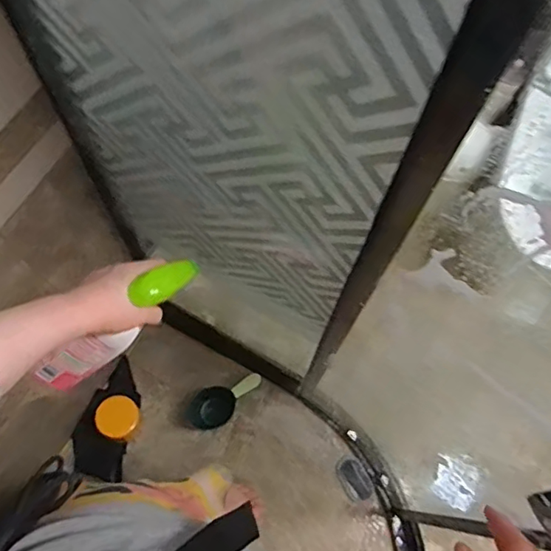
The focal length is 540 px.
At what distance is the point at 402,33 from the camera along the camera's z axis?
1.145ft

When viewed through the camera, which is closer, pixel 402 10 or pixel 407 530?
pixel 402 10

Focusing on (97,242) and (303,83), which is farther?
(97,242)

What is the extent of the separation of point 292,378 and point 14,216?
0.918 metres

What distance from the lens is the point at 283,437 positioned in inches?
58.80

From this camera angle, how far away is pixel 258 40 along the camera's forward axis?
0.431 metres

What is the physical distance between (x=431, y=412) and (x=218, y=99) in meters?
1.042

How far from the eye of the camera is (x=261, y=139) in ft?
1.788

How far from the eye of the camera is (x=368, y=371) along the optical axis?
139.3 cm

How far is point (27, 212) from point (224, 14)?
50.0cm

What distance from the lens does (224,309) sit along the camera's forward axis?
60.57 inches

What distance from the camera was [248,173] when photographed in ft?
2.036

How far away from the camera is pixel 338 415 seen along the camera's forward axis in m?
1.413

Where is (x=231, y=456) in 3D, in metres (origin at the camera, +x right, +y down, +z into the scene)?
(-0.111, 0.459, 1.376)

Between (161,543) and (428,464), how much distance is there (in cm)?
104.9

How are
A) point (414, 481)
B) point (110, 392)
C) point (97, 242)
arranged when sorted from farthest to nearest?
1. point (110, 392)
2. point (414, 481)
3. point (97, 242)

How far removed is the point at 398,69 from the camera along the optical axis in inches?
14.79

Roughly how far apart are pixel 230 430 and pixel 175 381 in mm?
201

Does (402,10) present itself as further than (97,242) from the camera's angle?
No

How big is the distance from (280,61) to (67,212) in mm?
574

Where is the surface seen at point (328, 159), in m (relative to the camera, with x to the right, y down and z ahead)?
(0.050, -0.109, 0.511)

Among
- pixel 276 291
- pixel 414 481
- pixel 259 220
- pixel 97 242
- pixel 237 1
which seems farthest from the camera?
pixel 414 481

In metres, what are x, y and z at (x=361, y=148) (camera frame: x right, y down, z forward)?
(0.074, -0.110, 0.470)
